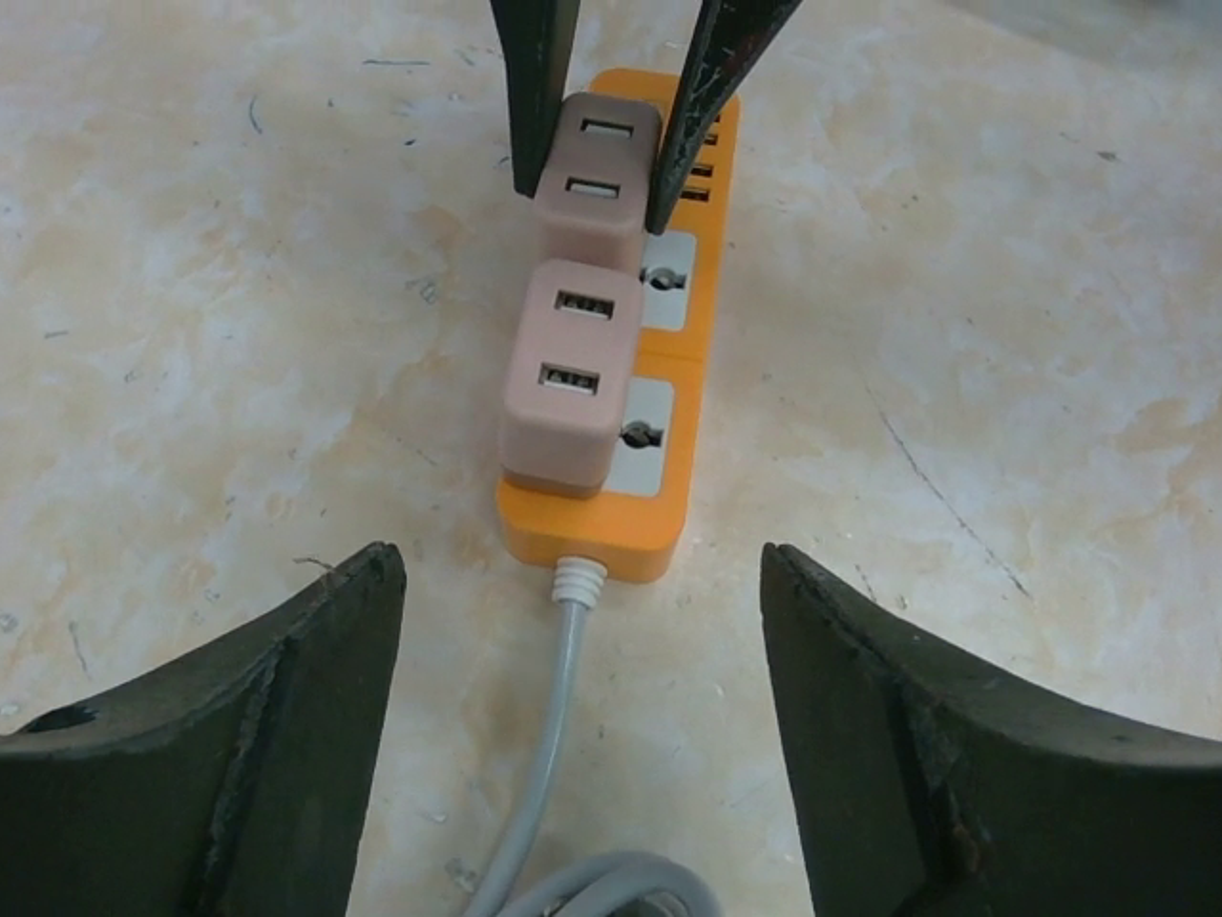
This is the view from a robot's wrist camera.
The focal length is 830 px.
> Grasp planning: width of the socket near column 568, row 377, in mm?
25 mm
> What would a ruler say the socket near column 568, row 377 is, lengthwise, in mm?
56 mm
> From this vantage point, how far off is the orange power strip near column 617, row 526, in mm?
208 mm
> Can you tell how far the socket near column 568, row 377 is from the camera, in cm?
17.4 cm
